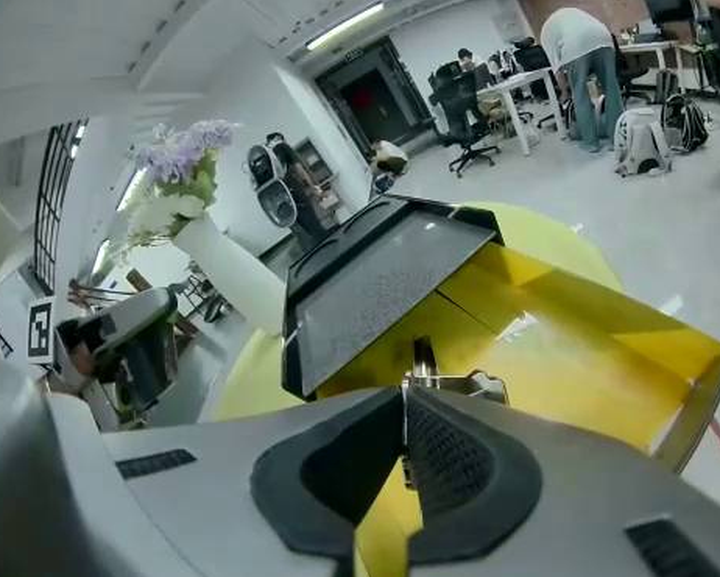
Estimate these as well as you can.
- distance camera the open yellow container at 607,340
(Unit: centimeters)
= 10.5
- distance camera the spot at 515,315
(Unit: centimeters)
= 17.0
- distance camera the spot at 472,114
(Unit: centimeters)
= 193.8
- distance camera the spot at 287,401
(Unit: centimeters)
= 29.3
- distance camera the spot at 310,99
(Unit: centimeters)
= 324.0
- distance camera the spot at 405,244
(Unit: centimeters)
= 23.9
